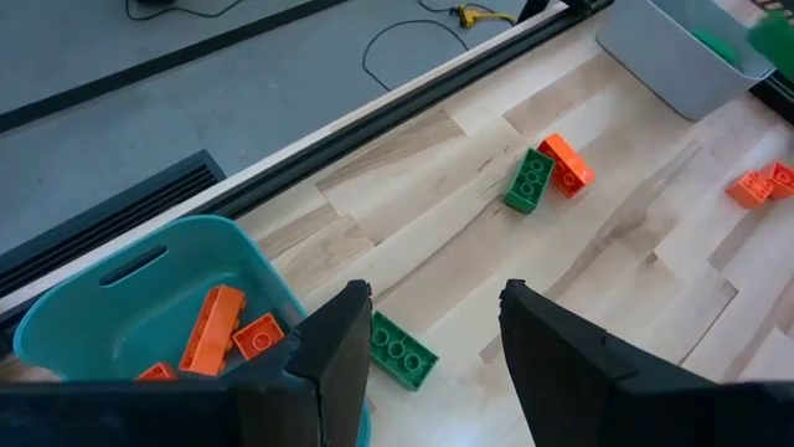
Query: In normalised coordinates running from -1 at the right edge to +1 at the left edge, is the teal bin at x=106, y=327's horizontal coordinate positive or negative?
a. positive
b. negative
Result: a.
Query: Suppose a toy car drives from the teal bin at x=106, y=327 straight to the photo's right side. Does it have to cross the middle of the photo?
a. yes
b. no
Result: a.
